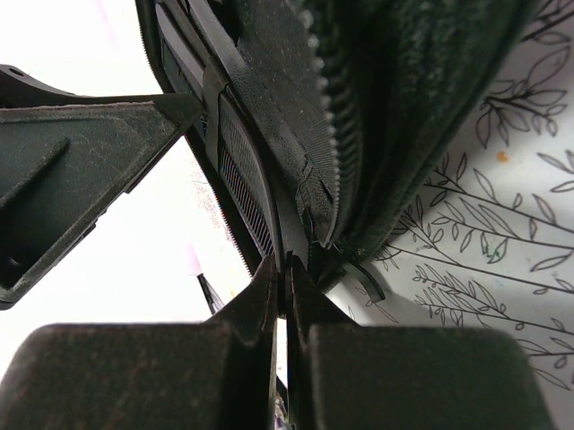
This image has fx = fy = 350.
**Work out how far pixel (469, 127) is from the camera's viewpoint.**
0.068 m.

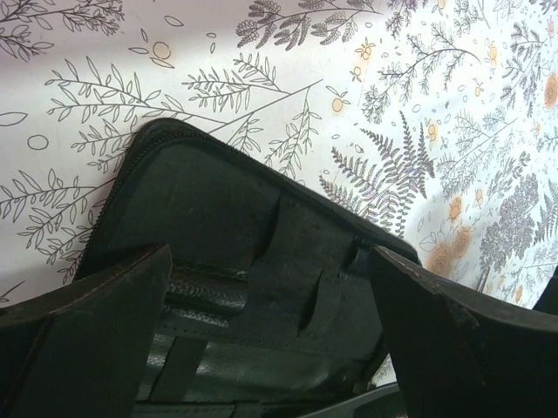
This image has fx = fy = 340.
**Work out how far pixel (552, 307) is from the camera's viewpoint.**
0.230 m.

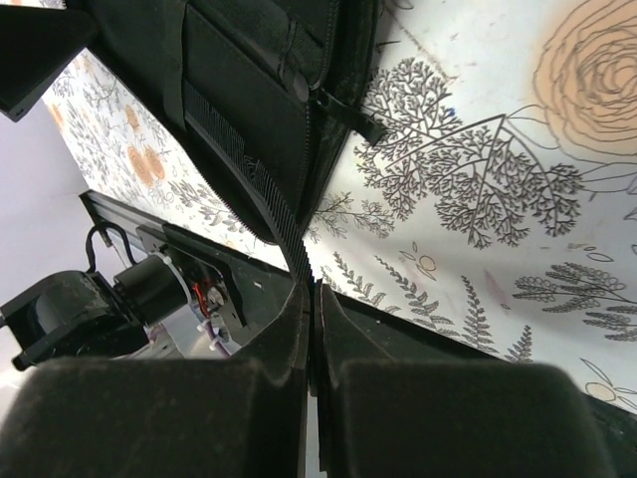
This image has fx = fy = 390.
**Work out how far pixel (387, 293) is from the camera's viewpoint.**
0.190 m.

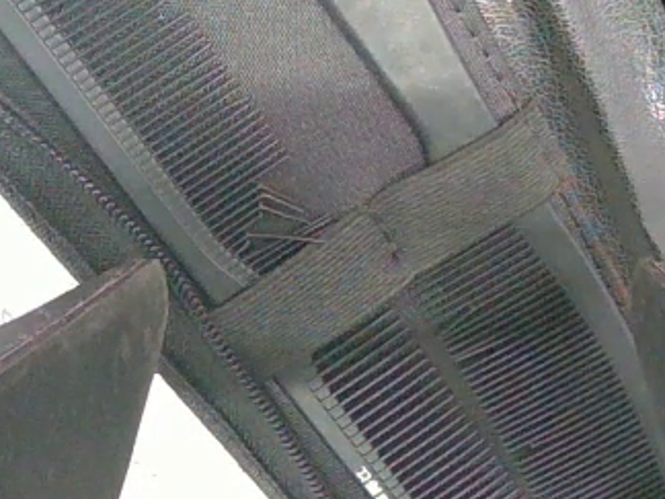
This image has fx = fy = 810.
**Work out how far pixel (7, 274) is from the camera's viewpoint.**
0.156 m.

